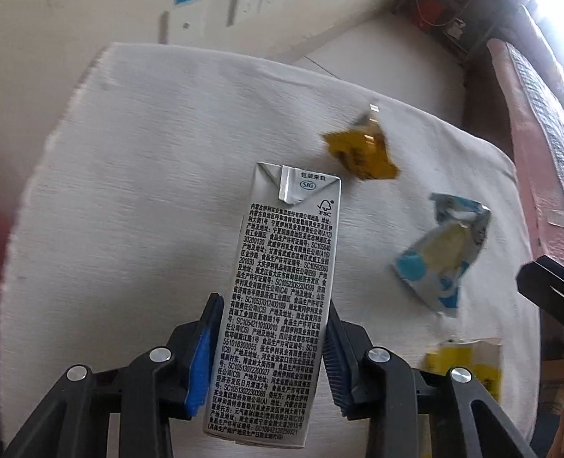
**I need to know: is the milk carton near 279,305 over 6 centimetres from the camera?**
yes

**Could you check if the surface at 116,191 is closer to the camera than 40 centimetres?**
yes

**What's the range from the camera to the surface at 199,359? (Unit: centimetres)**
roughly 7.7 centimetres

**How far does the surface at 421,154 sit from the milk carton near 279,305? (Unit: centimetres)**
roughly 22.7 centimetres

**What is the distance between the camera and the surface at 145,207? (Unit: centimetres)**
roughly 15.6 centimetres

